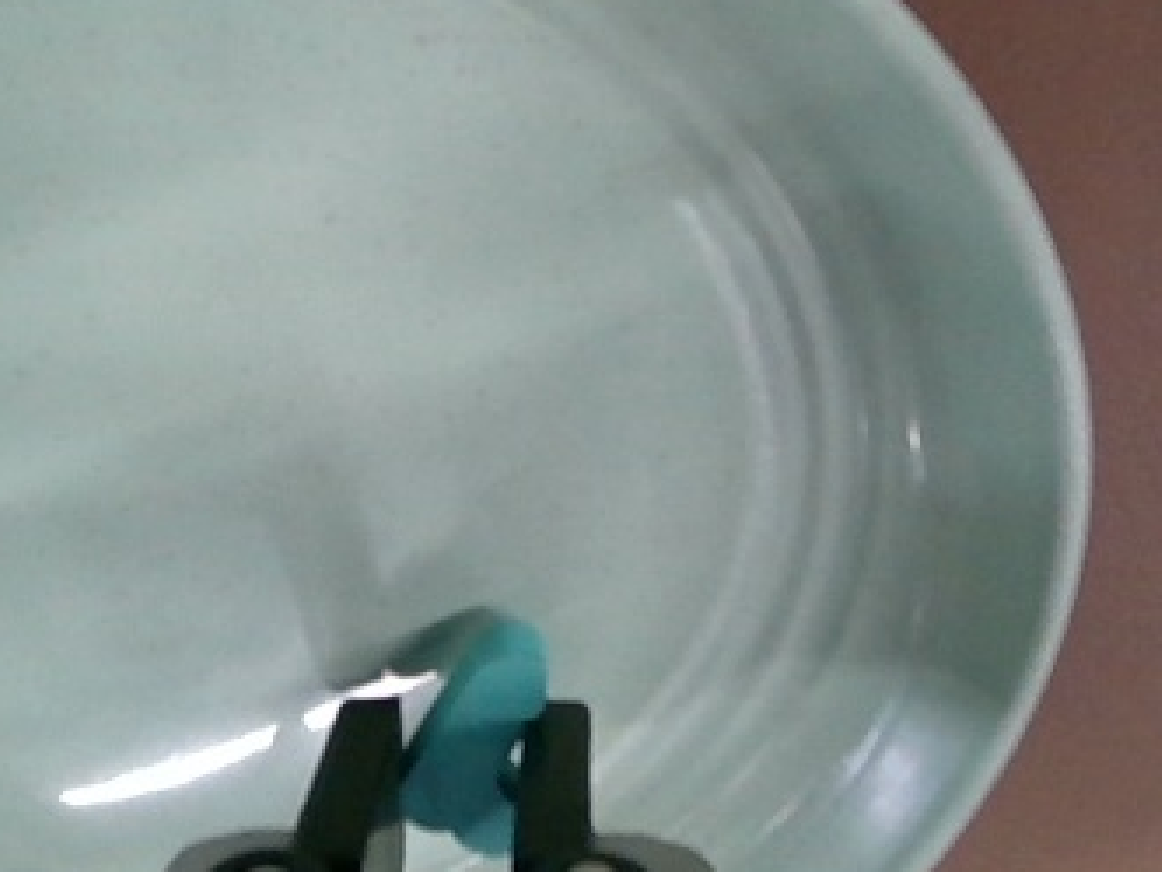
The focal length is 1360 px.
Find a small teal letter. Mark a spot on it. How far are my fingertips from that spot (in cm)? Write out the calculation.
Where the fingertips would meet: at (468, 785), depth ≈ 16.4 cm
Small teal letter: at (477, 716), depth ≈ 15.2 cm
Ahead = object depth - fingertip depth = 15.2 - 16.4 = -1.2 cm
Right of the fingertips ≈ 0.2 cm
Down from the fingertips ≈ -1.2 cm
Distance = √(ahead² + right² + down²) = √((-1.2)² + 0.2² + (-1.2)²) = 1.7 cm
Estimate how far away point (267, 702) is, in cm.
15.8
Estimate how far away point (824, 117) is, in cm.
11.4
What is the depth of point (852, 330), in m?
0.135
